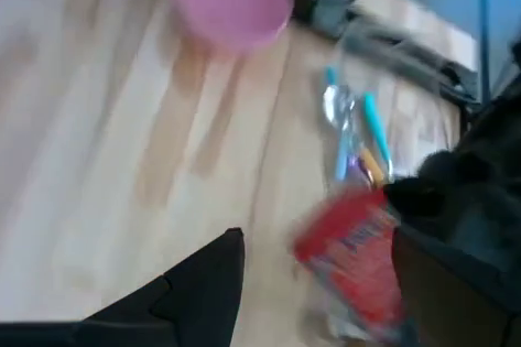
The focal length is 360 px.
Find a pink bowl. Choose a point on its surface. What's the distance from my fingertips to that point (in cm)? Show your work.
Where the fingertips would meet: at (328, 246), depth ≈ 10.9 cm
Pink bowl: at (237, 18), depth ≈ 48.2 cm
Ahead = object depth - fingertip depth = 48.2 - 10.9 = 37.3 cm
Right of the fingertips ≈ -8.6 cm
Down from the fingertips ≈ -24.4 cm
Distance = √(ahead² + right² + down²) = √(37.3² + (-8.6)² + (-24.4)²) = 45.4 cm
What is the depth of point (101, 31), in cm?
42.2
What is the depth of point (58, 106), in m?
0.382
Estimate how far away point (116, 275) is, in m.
0.365
